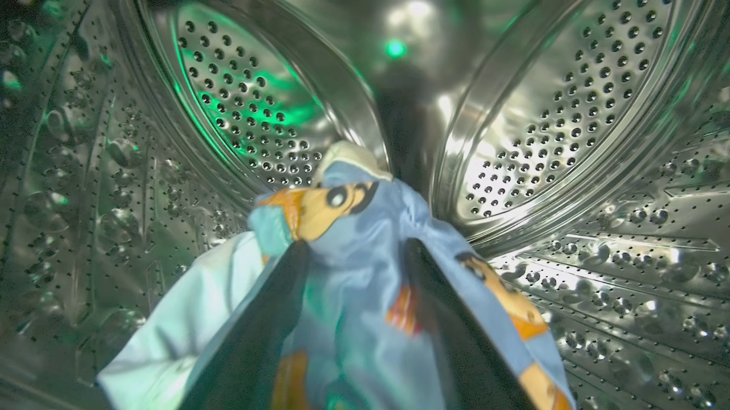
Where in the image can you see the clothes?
[353,285]

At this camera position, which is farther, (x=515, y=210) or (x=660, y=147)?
(x=515, y=210)

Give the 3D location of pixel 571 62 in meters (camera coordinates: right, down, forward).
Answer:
(0.196, -0.130, 0.258)

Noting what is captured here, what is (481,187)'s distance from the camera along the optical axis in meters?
0.33

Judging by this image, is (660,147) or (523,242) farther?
(523,242)

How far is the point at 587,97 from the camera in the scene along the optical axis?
0.27 m

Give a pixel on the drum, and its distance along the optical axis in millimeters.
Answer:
[570, 113], 279 millimeters

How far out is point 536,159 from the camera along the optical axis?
0.30 meters

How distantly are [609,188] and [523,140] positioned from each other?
0.315 feet

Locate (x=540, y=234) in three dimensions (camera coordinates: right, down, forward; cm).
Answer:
(20.3, 4.1, 32.1)

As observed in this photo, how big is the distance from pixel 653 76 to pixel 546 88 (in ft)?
0.29

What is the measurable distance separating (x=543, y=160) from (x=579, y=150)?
1.36 inches

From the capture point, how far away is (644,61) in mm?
239

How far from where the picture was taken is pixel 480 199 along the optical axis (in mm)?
336

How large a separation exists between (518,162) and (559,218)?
0.08 metres

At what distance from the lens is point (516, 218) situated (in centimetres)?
33.2

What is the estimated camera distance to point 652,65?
0.775 ft

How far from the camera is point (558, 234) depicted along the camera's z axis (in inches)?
12.22
